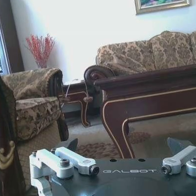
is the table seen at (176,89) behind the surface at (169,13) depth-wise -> No
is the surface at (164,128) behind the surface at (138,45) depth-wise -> No
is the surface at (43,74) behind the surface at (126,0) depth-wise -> No
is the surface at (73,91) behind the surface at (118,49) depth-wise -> No
